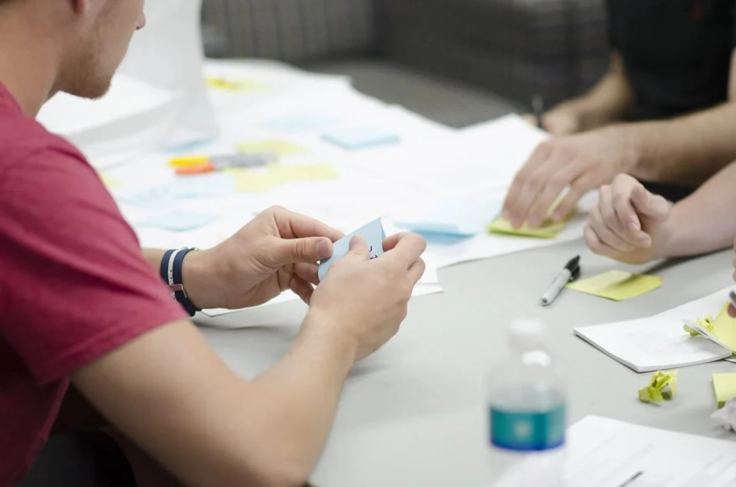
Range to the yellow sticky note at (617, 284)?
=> Approximately 5.0 ft.
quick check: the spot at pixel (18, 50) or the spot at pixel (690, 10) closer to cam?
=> That's the spot at pixel (18, 50).
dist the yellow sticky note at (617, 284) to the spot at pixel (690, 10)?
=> About 2.2 ft, straight-line.
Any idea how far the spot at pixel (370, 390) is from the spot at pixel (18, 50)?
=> Straight line: 1.4 ft.
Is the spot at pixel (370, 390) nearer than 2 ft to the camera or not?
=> No.
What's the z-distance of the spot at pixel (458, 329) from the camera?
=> 4.7 ft, roughly.
